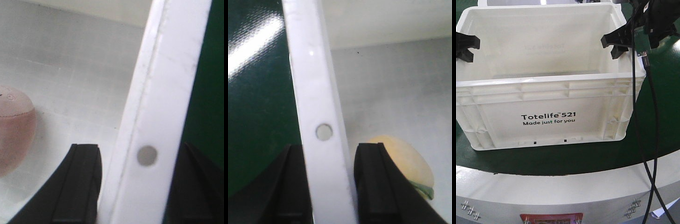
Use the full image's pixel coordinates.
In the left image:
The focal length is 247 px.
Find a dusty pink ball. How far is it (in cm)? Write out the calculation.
Location: (1, 133)
Opposite edges: (3, 87), (3, 175)
Size in pixels = 175 - 87 = 88 px
Real size: about 9.3 cm
Depth = focal length * real size / size in pixels = 247 * 9.3 / 88 = 26.1 cm
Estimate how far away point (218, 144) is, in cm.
34.8
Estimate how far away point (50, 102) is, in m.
0.313
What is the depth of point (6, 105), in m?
0.259
